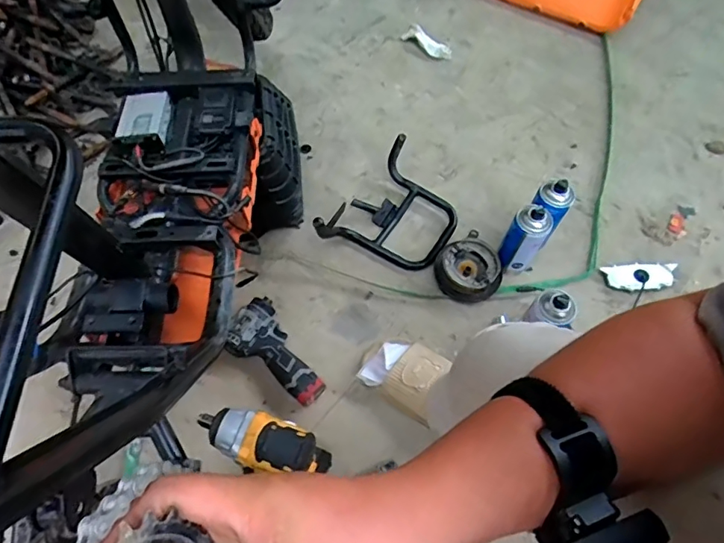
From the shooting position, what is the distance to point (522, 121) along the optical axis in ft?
3.467

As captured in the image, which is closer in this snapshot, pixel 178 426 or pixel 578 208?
pixel 178 426

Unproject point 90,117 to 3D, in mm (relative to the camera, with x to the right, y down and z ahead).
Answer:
(-575, -327, 1080)

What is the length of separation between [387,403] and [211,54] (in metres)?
0.865

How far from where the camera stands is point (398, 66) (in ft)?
3.655

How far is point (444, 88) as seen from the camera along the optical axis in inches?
42.18

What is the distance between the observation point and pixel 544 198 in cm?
85.9

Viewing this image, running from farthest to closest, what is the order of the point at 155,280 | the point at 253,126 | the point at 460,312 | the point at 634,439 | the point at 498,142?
the point at 498,142 > the point at 460,312 > the point at 253,126 > the point at 155,280 > the point at 634,439

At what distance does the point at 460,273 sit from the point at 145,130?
1.871 feet

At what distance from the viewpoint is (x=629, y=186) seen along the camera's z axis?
1.003 meters

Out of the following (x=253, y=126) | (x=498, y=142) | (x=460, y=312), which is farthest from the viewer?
(x=498, y=142)

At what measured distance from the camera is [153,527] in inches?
8.15

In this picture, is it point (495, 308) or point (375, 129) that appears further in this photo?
point (375, 129)

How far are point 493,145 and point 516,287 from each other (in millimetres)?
308

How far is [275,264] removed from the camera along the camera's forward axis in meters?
0.959

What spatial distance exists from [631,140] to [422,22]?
1.682 feet

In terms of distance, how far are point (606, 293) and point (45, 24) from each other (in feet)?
4.084

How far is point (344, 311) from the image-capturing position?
2.994ft

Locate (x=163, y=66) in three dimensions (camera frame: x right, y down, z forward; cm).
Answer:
(-30.8, -31.8, 79.1)

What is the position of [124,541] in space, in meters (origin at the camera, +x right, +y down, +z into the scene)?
(-0.091, 0.103, 0.194)

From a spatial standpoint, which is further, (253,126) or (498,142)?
(498,142)

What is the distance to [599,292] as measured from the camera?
0.941 metres

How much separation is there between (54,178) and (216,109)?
18.63 inches
